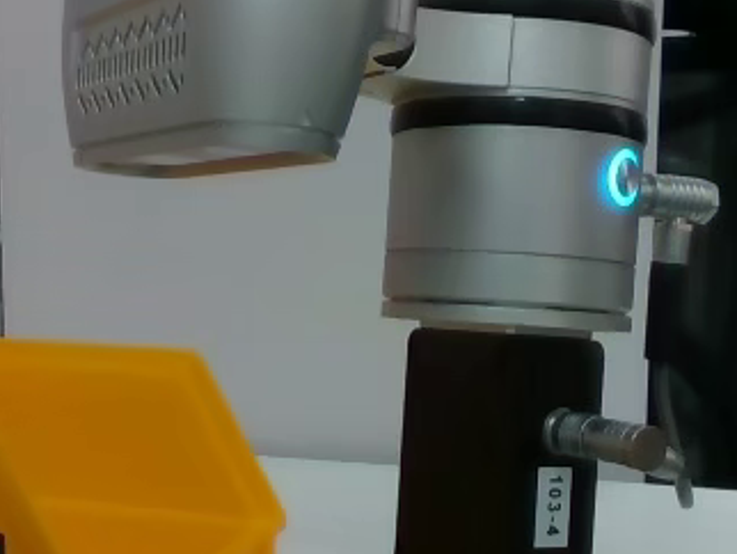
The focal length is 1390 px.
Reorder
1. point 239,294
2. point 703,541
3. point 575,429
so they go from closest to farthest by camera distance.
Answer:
point 575,429 → point 703,541 → point 239,294

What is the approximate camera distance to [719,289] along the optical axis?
1501 mm

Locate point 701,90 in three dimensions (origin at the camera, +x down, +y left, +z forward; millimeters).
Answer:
(-206, -366, 1582)

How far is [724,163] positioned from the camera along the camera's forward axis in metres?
1.55

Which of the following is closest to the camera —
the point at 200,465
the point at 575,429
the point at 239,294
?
the point at 575,429

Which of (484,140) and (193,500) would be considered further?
(193,500)

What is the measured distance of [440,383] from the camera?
292mm

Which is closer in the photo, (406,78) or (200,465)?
(406,78)

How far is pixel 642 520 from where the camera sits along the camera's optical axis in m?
0.71

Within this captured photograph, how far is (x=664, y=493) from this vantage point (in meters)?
0.76

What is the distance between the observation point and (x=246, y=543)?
0.47m

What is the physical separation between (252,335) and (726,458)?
752 millimetres

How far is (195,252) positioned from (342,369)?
114 millimetres

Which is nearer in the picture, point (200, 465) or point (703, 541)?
point (200, 465)

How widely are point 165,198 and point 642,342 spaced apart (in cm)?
29.2

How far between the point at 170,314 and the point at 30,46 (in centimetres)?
18.3

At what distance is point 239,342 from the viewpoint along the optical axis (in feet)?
2.77

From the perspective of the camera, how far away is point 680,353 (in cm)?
155.3

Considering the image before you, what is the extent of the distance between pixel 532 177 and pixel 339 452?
57.2 centimetres

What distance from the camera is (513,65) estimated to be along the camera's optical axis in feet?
0.93

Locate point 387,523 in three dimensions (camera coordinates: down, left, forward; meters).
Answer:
(0.124, -0.010, 0.701)

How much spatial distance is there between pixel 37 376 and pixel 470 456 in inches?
10.59

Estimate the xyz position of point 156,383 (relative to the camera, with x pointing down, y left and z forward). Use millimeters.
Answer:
(39, 77, 501)
